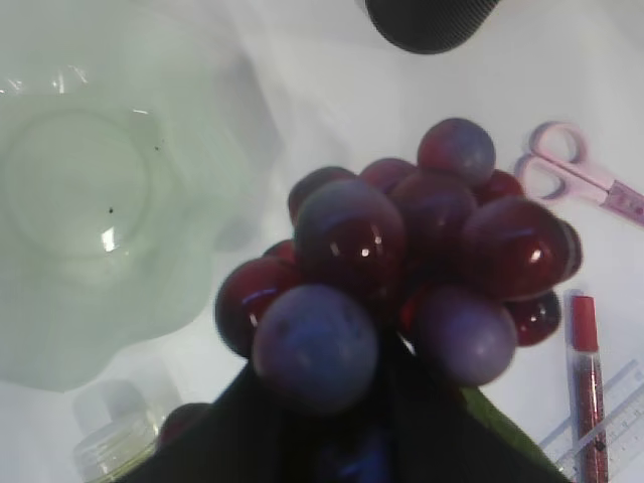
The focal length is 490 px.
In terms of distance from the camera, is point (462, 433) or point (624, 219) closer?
point (462, 433)

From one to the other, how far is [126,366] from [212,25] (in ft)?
0.710

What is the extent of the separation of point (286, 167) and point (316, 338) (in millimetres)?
239

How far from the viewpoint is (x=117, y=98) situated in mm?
298

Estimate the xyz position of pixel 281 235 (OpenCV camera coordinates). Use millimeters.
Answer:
(-25, 7, 308)

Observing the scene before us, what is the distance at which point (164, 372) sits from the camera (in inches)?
12.10

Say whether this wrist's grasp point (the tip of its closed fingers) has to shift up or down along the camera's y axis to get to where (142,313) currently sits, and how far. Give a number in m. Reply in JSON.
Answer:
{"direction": "down", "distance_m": 0.023}

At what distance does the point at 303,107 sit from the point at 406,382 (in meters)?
0.244

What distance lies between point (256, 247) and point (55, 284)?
12.1cm

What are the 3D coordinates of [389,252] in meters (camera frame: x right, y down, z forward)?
(0.012, 0.005, 0.088)

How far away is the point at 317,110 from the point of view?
1.012 ft

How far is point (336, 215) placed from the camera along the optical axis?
0.089 metres

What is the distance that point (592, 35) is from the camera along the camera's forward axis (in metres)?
0.311

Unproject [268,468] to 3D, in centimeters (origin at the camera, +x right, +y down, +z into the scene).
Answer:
(-0.7, 3.2, 6.5)

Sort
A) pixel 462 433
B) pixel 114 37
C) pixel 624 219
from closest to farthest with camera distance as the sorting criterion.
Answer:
pixel 462 433 < pixel 114 37 < pixel 624 219

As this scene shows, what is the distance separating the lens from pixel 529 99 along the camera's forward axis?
1.021 ft

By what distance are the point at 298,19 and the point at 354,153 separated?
0.089 meters

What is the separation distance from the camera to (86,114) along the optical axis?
0.301m

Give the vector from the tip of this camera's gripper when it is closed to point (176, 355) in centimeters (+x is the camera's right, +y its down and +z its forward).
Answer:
(-9.2, 4.9, 18.7)

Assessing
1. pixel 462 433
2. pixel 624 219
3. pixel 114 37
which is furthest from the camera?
pixel 624 219

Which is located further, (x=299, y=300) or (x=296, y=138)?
(x=296, y=138)

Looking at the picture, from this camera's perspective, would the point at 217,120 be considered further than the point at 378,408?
Yes

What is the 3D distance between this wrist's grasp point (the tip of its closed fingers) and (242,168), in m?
0.205

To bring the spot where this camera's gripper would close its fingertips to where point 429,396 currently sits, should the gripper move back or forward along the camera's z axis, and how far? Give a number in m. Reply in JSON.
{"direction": "back", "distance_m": 0.037}

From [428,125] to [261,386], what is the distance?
254 mm

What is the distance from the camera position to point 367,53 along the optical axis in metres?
0.309

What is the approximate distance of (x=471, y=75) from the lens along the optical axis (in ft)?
1.018
